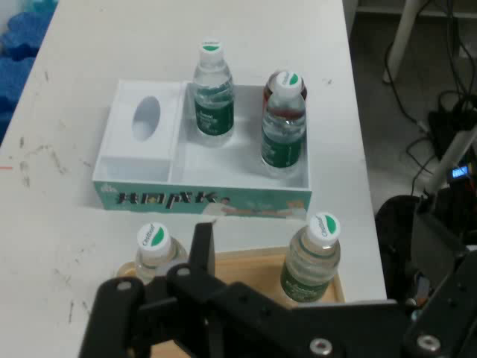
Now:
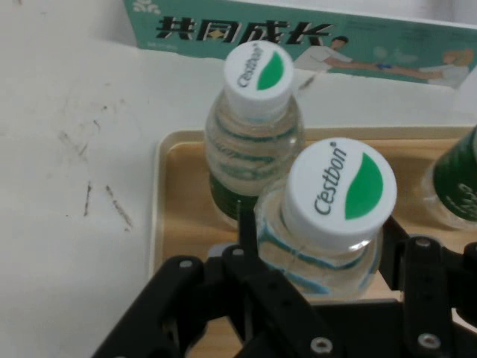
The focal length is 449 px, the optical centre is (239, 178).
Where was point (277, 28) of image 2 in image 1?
[187, 195]
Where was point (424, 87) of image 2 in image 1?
[286, 221]
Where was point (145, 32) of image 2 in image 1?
[109, 201]
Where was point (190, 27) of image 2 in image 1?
[136, 197]
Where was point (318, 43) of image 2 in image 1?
[213, 201]
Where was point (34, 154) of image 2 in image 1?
[36, 285]
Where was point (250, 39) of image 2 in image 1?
[173, 201]
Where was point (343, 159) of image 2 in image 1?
hidden
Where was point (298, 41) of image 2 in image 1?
[201, 201]
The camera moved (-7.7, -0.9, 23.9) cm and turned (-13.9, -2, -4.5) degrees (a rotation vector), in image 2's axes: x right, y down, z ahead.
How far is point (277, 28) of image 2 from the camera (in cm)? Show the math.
Same point in image 1: (187, 195)
Lens distortion: small
With the camera's turn undone = (187, 195) rotated by (13.9, 2, 4.5) degrees = (205, 81)
Disparity in x = 205 - 277 = -72 px
Pixels from centre = 205 - 239 = -34 px
Depth = (focal length * move right - pixels from centre * move ahead) / disparity = (449 * (-7.7) - (-34) * 23.9) / (-72) = (-3457.3 - (-812.6)) / (-72) = -2644.7 / (-72) = 36.7 cm
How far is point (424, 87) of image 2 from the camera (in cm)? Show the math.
Same point in image 1: (286, 221)
Lens distortion: small
With the camera's turn undone = (286, 221) rotated by (13.9, 2, 4.5) degrees = (303, 116)
Disparity in x = 303 - 424 = -121 px
Pixels from centre = 303 - 239 = 64 px
Depth = (focal length * move right - pixels from centre * move ahead) / disparity = (449 * (-7.7) - 64 * 23.9) / (-121) = (-3457.3 - 1529.6) / (-121) = -4986.9 / (-121) = 41.2 cm
